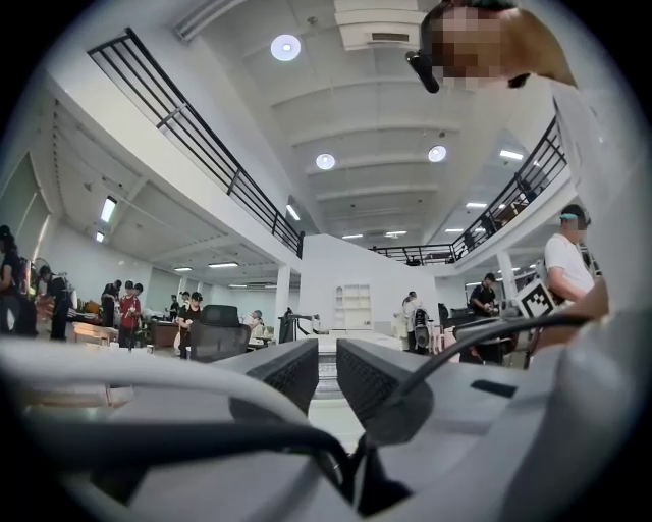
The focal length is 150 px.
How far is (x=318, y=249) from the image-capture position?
495.0 cm

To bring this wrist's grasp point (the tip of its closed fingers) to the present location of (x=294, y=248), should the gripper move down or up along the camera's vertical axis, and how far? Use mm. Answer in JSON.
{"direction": "up", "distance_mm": 447}

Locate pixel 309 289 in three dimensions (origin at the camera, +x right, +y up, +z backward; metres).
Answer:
(-0.550, -0.883, -4.591)

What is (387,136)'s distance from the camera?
389.4 cm

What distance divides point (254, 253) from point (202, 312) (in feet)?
10.248

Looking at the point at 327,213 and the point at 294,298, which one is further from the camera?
the point at 327,213

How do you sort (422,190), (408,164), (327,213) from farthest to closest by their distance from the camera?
(327,213) > (422,190) > (408,164)

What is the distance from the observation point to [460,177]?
12.920ft

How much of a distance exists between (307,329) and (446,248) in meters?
6.343

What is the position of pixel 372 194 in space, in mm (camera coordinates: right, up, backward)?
(1890, 2769, -6056)

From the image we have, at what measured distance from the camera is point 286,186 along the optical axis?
14.999ft

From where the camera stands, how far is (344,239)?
8.647 metres

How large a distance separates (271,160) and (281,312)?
159.12 inches

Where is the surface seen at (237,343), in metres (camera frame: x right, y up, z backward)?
(-0.716, -0.667, -1.045)

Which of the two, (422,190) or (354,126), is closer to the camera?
(354,126)

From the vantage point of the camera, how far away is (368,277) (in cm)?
426.3

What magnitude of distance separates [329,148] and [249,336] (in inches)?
218.67

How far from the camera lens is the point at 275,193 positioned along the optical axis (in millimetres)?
4147

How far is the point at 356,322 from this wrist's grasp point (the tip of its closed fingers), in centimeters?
422.4

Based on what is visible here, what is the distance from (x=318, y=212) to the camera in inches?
271.60

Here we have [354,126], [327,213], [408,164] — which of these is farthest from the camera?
[327,213]

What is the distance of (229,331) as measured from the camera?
3.477 ft

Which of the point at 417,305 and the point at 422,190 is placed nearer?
the point at 417,305

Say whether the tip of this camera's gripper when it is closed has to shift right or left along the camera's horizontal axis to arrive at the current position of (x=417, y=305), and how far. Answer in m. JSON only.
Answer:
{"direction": "right", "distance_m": 2.078}

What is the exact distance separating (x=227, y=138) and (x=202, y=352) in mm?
3569

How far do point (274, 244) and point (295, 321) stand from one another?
1810 millimetres

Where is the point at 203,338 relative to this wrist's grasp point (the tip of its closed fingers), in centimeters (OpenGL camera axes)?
(-99.0, -57.3, -83.5)
